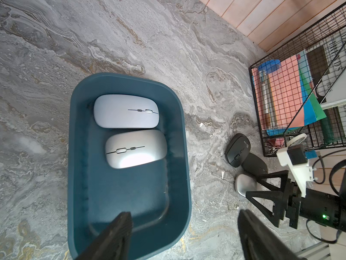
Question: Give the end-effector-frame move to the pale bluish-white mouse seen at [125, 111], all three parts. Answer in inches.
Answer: left: 4.1, up: 0.2, forward: 7.1

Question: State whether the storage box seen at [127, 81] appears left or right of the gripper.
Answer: left

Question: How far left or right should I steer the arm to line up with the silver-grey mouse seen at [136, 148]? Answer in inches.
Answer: left: 3.3

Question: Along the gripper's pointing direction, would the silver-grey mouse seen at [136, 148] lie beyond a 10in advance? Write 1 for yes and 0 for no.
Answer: 0

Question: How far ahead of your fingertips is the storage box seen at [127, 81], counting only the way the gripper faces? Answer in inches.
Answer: 7.2

